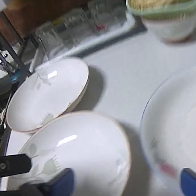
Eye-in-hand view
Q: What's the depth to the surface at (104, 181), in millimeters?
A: Roughly 255 mm.
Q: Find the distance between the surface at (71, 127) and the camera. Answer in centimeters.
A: Close to 31.2 cm.
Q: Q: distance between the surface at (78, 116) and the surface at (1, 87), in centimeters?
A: Roughly 39.2 cm in a straight line.
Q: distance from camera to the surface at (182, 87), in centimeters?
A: 27.9 cm.
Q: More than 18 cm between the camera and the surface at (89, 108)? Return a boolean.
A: true
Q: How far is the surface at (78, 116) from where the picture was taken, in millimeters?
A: Roughly 308 mm from the viewpoint.
